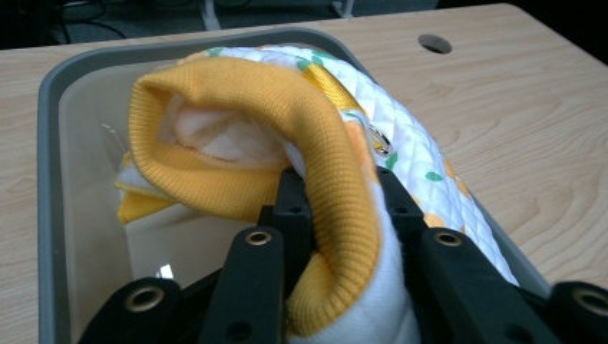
Q1. From where this photo was taken, how far away is the grey bin located at (50, 144) in millimeters? Answer in JSON.
A1. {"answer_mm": 148}

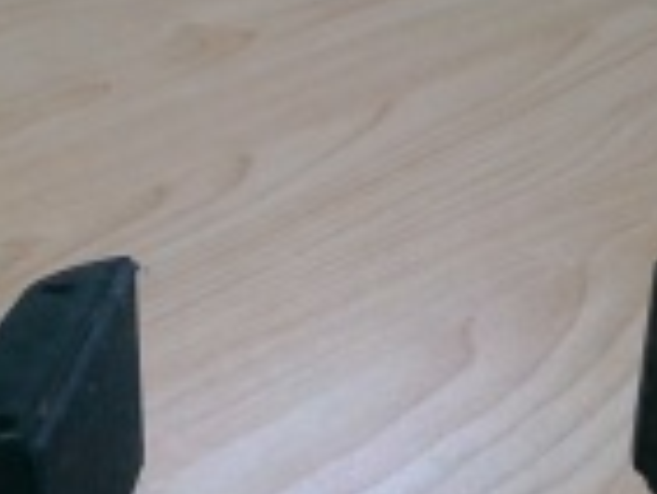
Q2. From where this photo was taken, how far away is the point at (510, 361) in millimeters? Answer in JSON.
A2. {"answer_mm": 300}

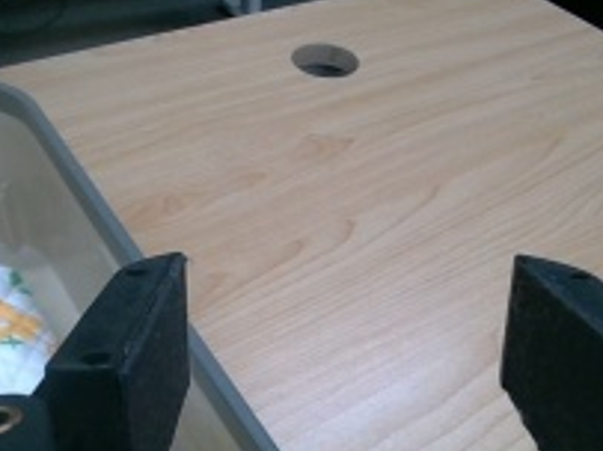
Q3. From where this photo was taken, how far away is the point at (322, 431) in millimeters? Answer in JSON.
A3. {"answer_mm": 261}

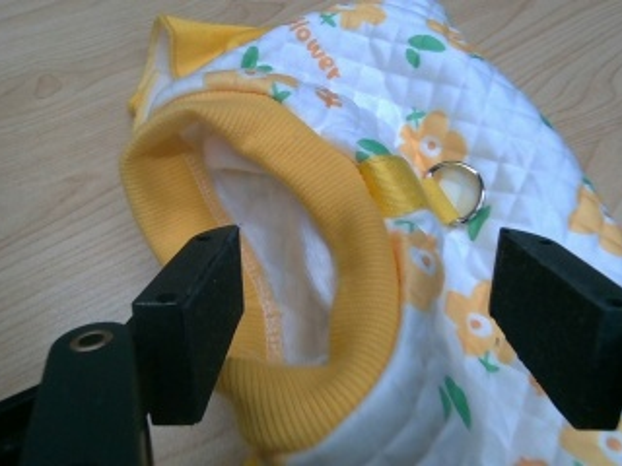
Q4. From where this photo was taken, how far away is the point at (51, 286) in millimeters? Answer in JSON.
A4. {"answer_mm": 148}

